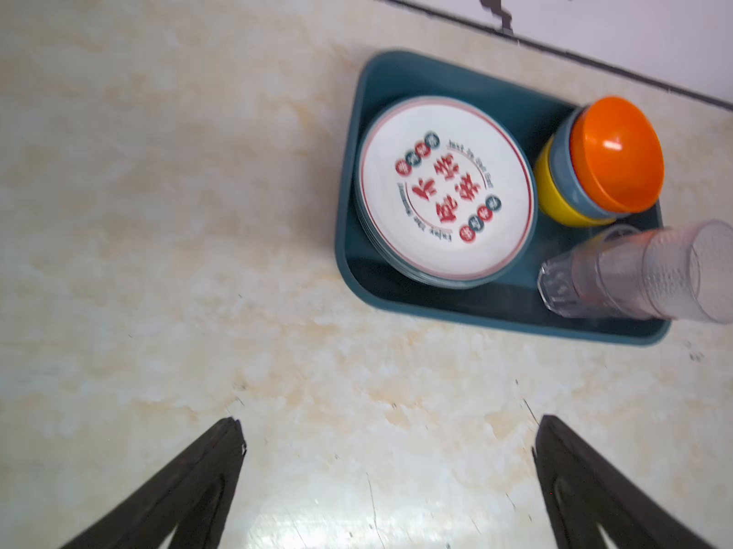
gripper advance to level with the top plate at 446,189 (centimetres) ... 26.9
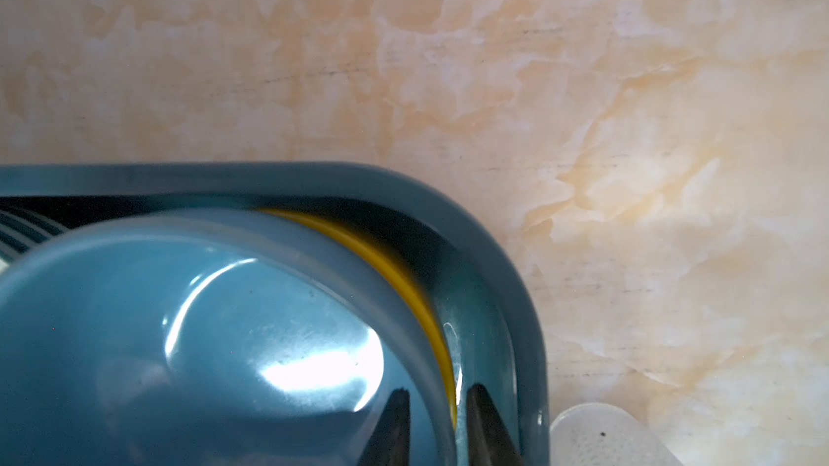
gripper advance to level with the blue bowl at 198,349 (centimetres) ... 2.1
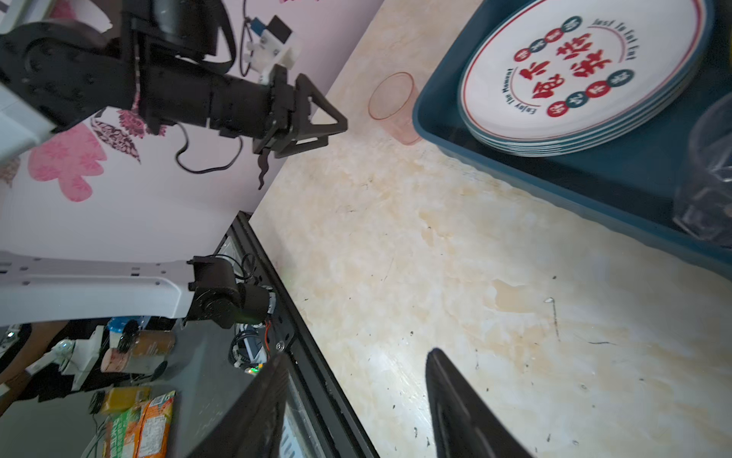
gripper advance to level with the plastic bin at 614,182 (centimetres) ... 16.2
